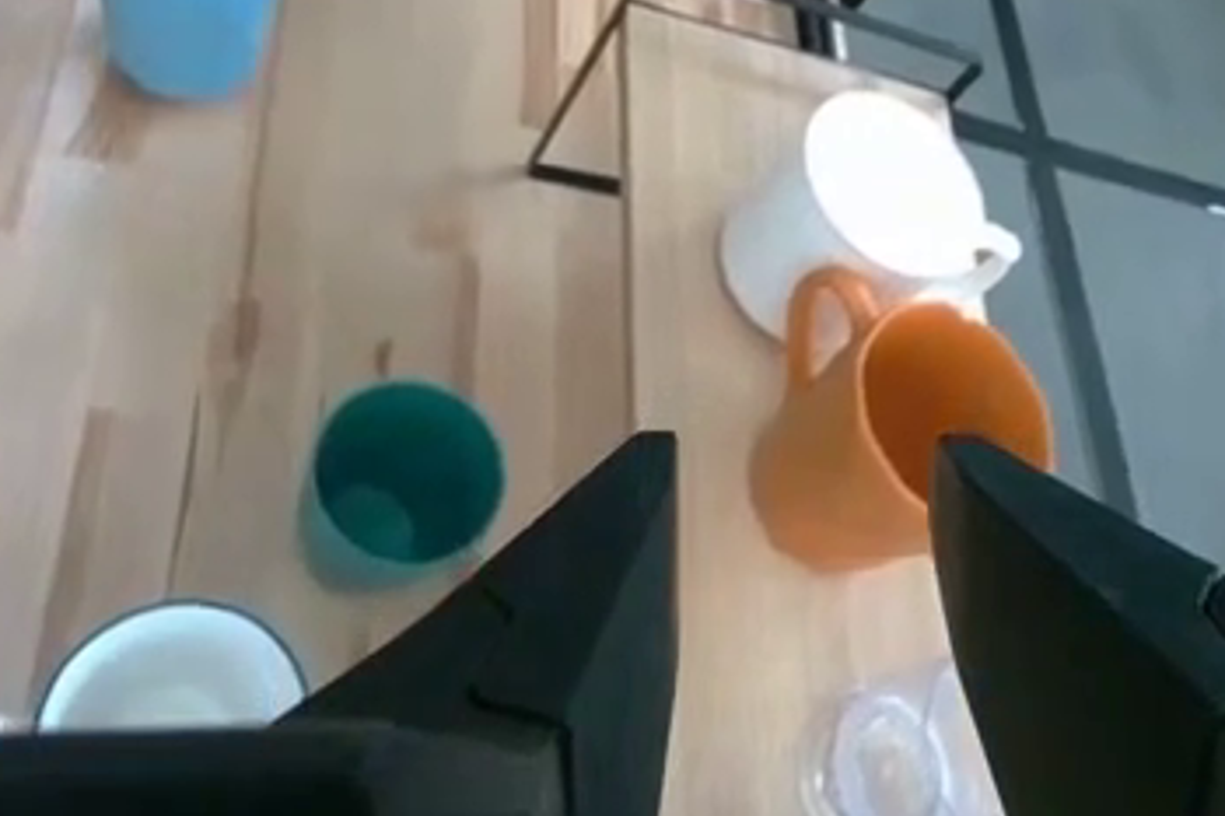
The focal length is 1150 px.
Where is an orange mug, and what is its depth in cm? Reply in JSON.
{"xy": [929, 379], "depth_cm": 45.2}
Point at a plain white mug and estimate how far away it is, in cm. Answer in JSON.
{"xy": [866, 204], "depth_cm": 44.8}
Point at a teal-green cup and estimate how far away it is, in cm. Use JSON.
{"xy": [407, 464], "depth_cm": 52.3}
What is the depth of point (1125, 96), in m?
2.504
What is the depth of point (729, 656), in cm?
43.8
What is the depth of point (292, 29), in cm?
64.4
